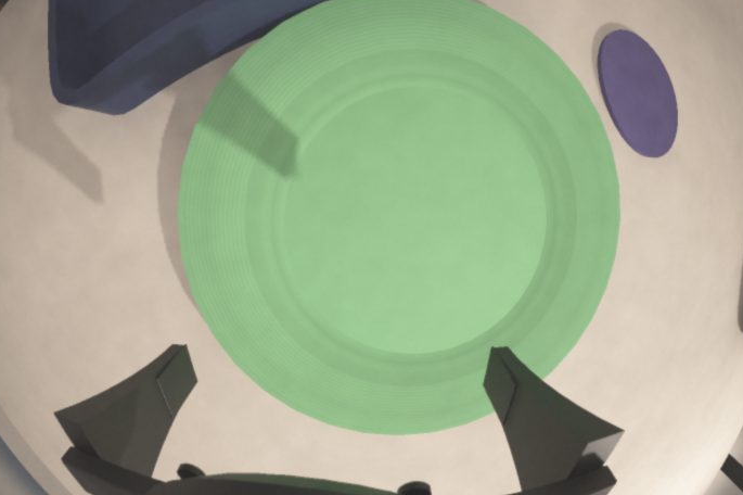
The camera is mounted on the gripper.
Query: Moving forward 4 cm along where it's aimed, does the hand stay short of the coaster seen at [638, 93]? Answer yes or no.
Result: yes
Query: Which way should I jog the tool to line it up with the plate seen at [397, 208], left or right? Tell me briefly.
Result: With respect to the fingers, the plate seen at [397, 208] is located on the right.
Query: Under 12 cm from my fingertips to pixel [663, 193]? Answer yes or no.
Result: no
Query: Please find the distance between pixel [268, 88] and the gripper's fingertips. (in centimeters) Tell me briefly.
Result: Distance from the claw tips to pixel [268, 88] is estimated at 11.6 cm.
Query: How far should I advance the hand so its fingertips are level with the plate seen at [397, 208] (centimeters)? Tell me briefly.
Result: The approach depth from the fingertips to the plate seen at [397, 208] is about 5.9 cm.
